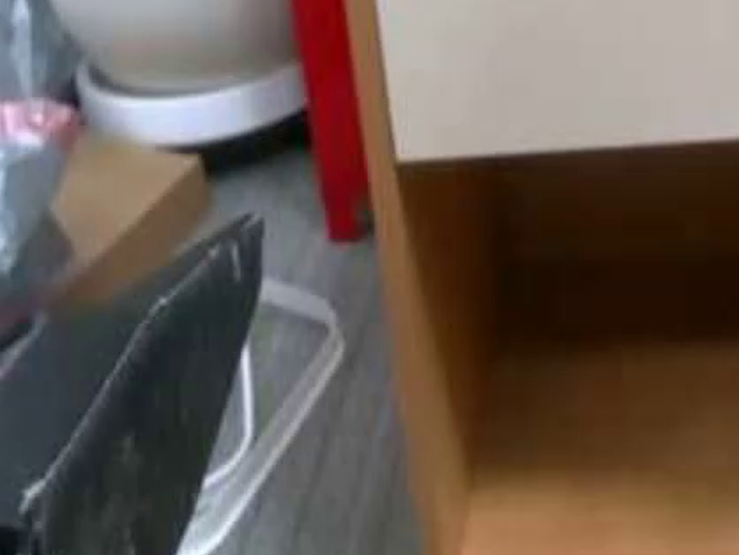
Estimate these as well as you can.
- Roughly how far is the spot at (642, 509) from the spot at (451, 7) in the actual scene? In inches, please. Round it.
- 11 in
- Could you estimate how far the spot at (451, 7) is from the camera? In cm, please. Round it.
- 35 cm
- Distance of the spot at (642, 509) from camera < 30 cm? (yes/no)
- No
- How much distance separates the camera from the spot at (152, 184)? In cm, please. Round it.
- 103 cm
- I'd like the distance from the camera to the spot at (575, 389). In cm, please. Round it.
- 60 cm
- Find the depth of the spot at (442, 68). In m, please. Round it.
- 0.36 m
